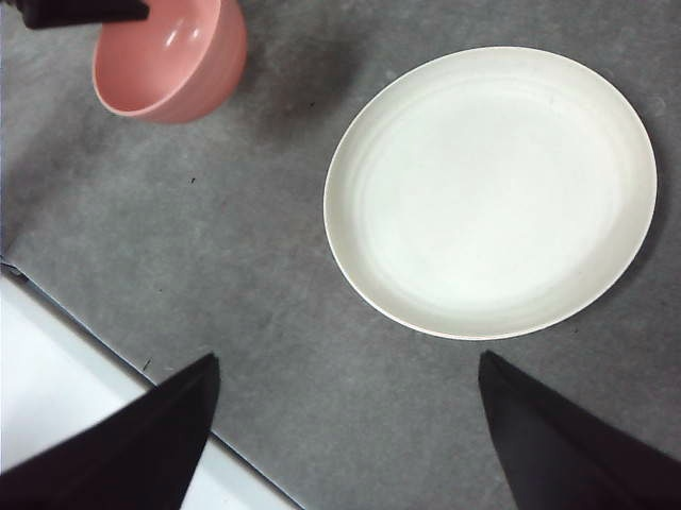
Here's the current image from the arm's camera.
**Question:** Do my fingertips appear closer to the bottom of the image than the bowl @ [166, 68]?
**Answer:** Yes.

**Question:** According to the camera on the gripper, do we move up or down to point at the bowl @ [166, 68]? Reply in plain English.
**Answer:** Aiming the end effector at the bowl @ [166, 68] requires, in the camera image, a move up.

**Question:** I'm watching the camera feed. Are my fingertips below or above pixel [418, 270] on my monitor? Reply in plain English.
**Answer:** In the photo, the fingertips are below pixel [418, 270].

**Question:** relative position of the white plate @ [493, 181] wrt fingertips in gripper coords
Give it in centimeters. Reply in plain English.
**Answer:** The displacement from the fingertips to the white plate @ [493, 181] in the end-effector frame is 9.6 centimeters to the right, 0.1 centimeters up and 21.4 centimeters forward.

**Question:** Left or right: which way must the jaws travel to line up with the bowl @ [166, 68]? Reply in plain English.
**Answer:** Compared with the jaws, the bowl @ [166, 68] is off to the left.

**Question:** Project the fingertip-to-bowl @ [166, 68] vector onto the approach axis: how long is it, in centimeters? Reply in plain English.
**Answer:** Looking down the gripper's axis, the fingertips are behind the bowl @ [166, 68] by 30.7 centimeters.

